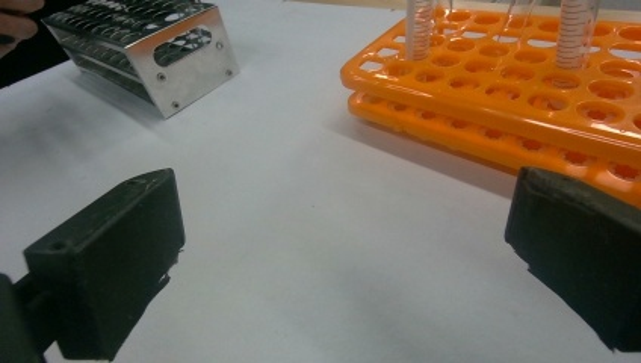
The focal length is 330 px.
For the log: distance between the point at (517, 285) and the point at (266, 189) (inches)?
6.3
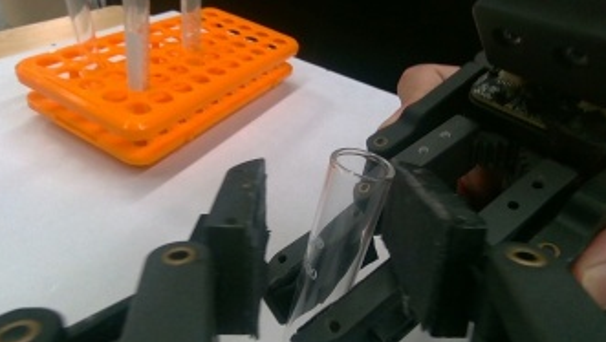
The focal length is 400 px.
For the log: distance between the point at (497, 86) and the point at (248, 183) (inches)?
4.1
